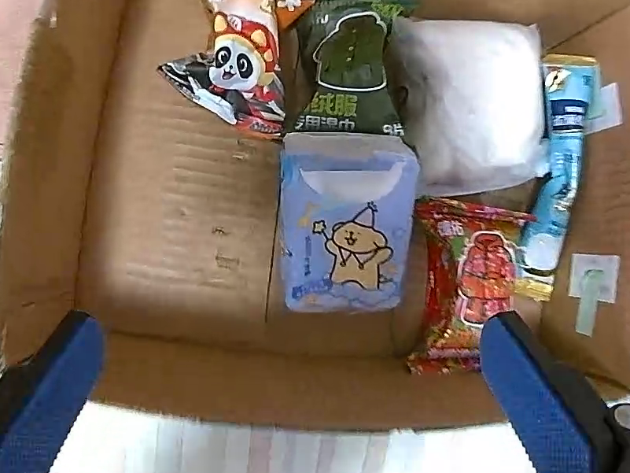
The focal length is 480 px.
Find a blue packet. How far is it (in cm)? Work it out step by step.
Position in the image: (345, 218)
Opposite edges: (346, 310), (349, 134)
Apparent size = sqrt((349 - 346)^2 + (310 - 134)^2) = 176 px
Physical size ≈ 9.9 cm
Depth = focal length * physical size / apparent size = 480 * 9.9 / 176 = 27.0 cm
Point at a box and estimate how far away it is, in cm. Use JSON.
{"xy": [139, 214], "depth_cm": 28.5}
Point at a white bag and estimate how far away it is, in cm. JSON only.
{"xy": [472, 79], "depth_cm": 26.2}
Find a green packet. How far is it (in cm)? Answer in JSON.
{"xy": [345, 30], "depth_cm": 28.2}
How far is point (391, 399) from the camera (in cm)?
21.6
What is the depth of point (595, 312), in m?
0.26
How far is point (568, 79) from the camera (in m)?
0.28
